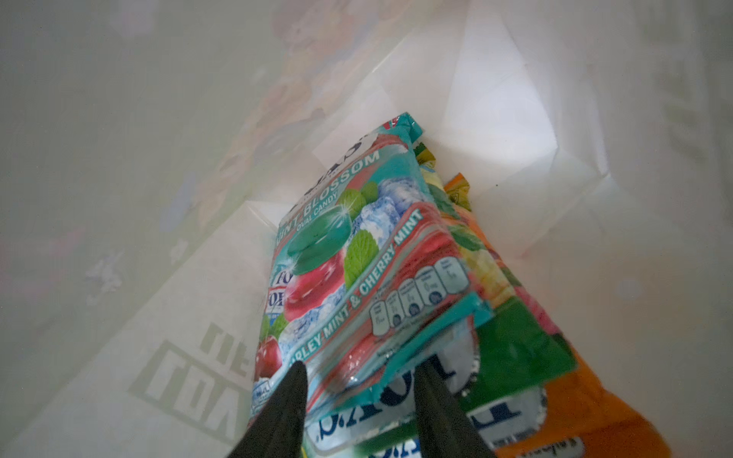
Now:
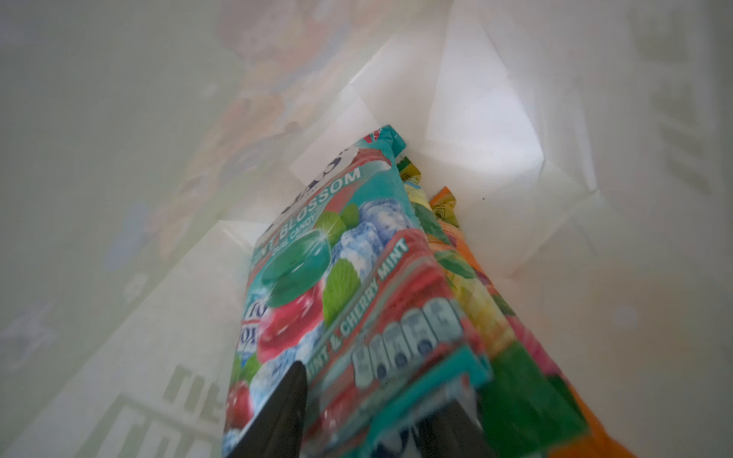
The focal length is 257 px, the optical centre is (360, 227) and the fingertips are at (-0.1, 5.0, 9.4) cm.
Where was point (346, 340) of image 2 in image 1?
[365, 298]
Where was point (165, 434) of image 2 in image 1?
[202, 378]
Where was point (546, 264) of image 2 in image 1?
[556, 245]
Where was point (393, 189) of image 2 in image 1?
[409, 169]
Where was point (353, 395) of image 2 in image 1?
[371, 342]
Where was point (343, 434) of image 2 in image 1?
[361, 375]
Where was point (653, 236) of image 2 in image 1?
[661, 217]
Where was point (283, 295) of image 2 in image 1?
[308, 264]
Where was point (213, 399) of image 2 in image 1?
[241, 356]
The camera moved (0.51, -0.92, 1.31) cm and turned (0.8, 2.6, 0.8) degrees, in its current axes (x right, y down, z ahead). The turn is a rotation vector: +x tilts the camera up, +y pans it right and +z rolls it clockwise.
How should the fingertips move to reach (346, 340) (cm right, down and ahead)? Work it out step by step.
Match in image 1: (365, 298)
Lens distortion: small
Without the rotation = (365, 298) rotated by (-0.8, -2.6, -0.8) degrees = (354, 302)
Disparity in y = 302 - 340 = -38 px
Pixels from centre = 302 - 227 = 75 px
Depth = (focal length * move down - pixels from centre * move ahead) / disparity = (257 * (-0.92) - 75 * 1.31) / (-38) = (-236.44 - 98.25) / (-38) = -334.69 / (-38) = 8.8 cm
Right of the camera: about -0.5 cm
Down from the camera: about 3.6 cm
Offset = (right, down, depth) - fingertips = (-0.5, 3.6, 8.8) - (-0.1, 5.0, 9.4) = (-0.4, -1.4, -0.6) cm
Is that point where the fingertips would close? maybe
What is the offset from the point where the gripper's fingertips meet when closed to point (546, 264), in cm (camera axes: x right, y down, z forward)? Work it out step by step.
Match in image 1: (556, 245)
Lens distortion: small, but non-square pixels can throw off triangulation
Depth by eye: about 14.9 cm
Right of the camera = (x - centre x) * depth / focal length = (546 - 360) * 14.9 / 257 = 10.8 cm
Down from the camera = (y - centre y) * depth / focal length = (264 - 227) * 14.9 / 257 = 2.1 cm
Offset = (right, down, depth) - fingertips = (10.8, 2.1, 14.9) - (-0.1, 5.0, 9.4) = (10.9, -2.9, 5.5) cm
Is that point where the fingertips would close? no
